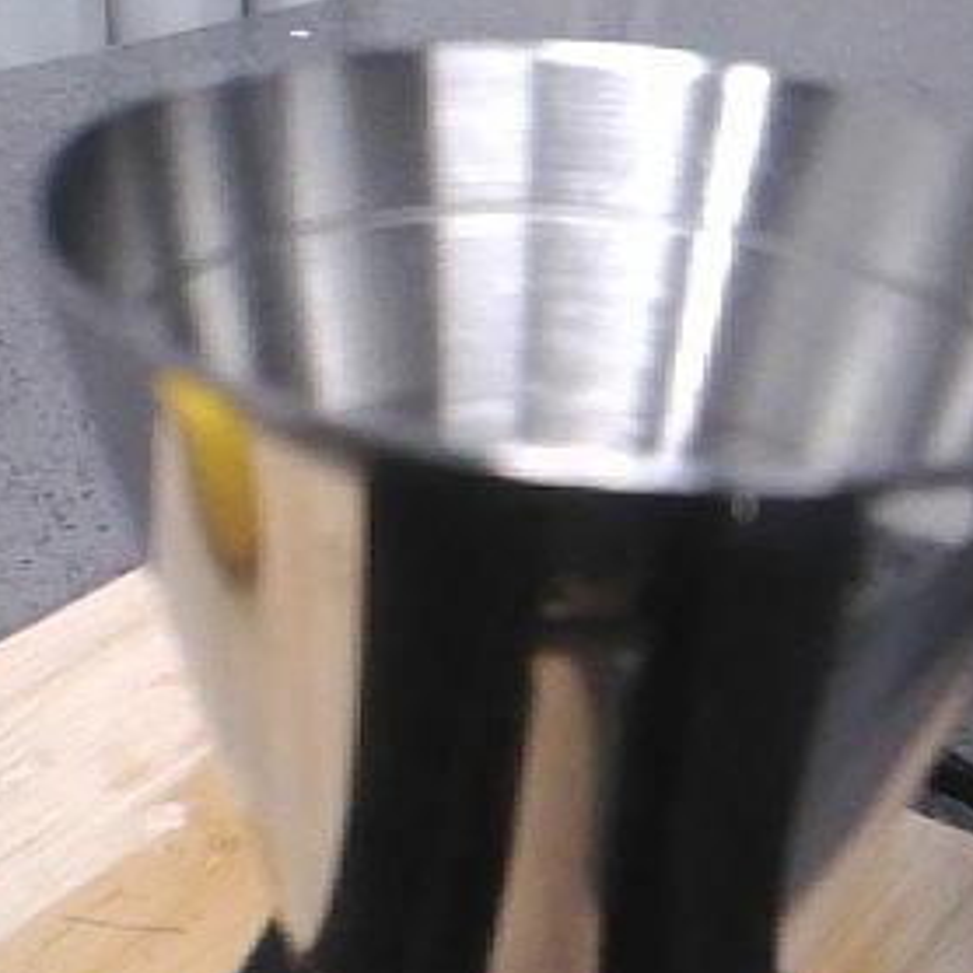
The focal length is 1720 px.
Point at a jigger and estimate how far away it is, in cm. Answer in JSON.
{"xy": [610, 428], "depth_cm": 10.8}
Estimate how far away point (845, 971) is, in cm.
29.8
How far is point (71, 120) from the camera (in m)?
0.61
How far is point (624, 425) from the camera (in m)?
0.11
